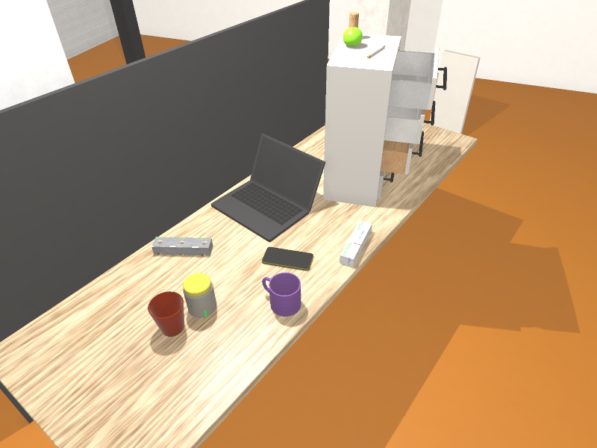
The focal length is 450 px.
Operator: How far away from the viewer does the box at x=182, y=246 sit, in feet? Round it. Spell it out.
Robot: Five feet
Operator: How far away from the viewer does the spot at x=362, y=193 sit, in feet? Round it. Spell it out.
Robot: Five feet
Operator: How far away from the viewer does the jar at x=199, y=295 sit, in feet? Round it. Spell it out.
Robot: Four feet
